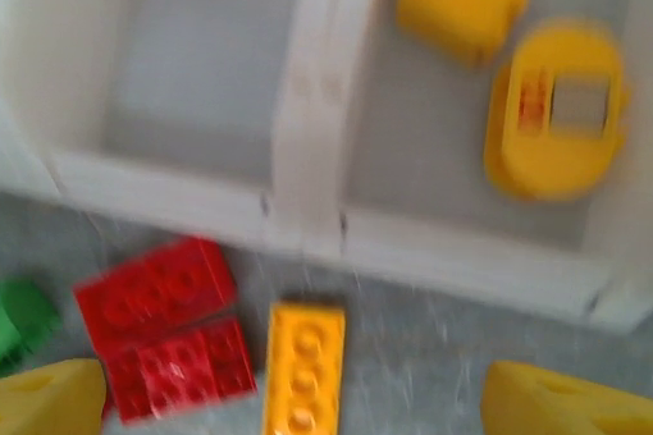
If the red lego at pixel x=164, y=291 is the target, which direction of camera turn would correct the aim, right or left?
left

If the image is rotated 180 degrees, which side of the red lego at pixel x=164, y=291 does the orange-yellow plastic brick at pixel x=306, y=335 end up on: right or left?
left

